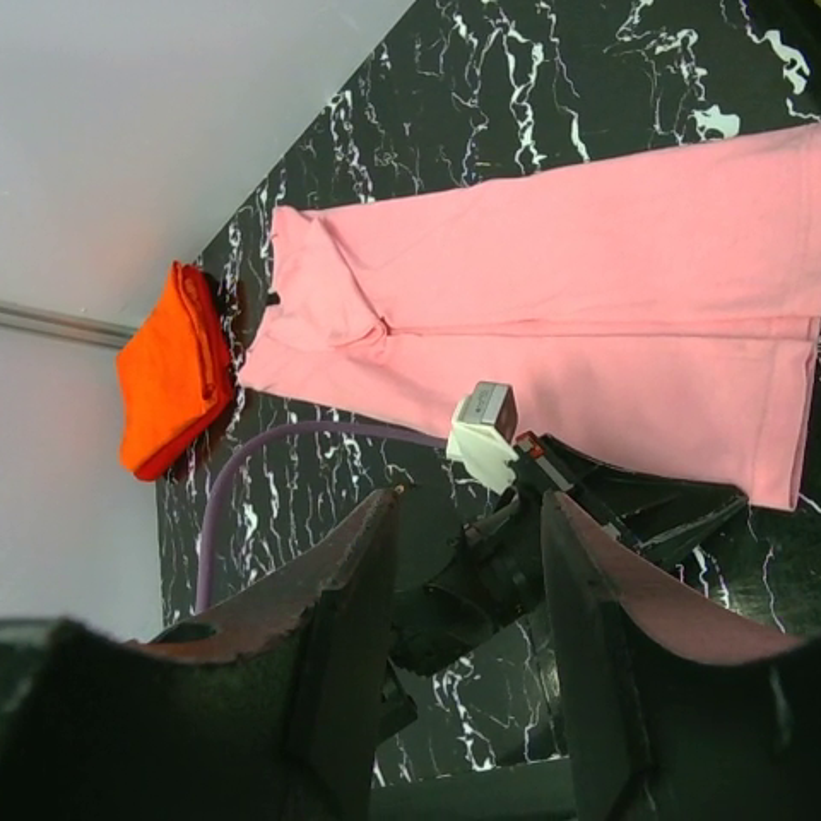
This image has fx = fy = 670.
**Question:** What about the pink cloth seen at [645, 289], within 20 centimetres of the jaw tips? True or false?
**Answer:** false

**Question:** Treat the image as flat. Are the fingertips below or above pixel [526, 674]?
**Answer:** above

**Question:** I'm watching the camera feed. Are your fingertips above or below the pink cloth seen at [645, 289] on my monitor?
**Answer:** below

